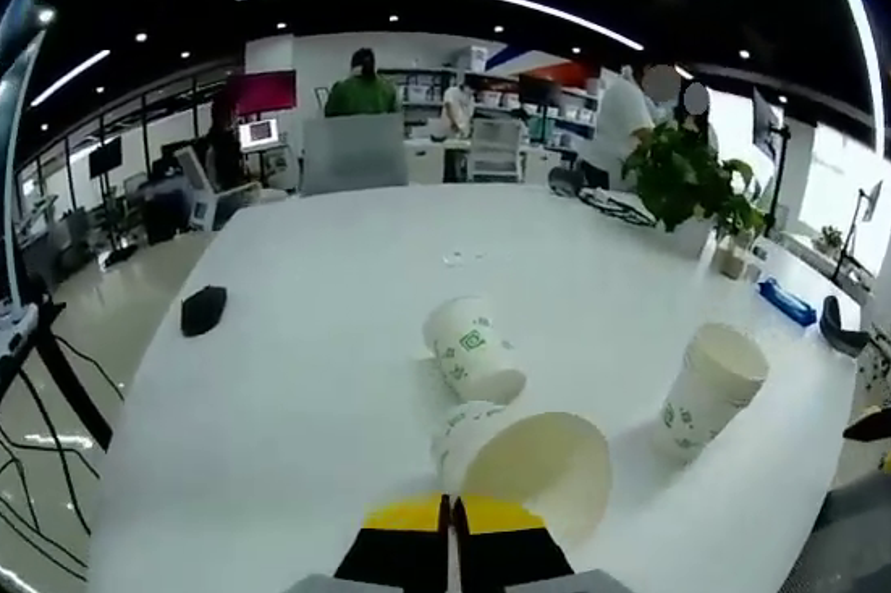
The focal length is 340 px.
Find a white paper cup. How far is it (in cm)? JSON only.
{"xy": [471, 351], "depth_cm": 27.1}
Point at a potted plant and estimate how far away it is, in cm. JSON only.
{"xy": [684, 185], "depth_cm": 57.7}
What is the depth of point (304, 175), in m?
1.228
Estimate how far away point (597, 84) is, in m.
4.319
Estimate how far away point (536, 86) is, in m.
2.982
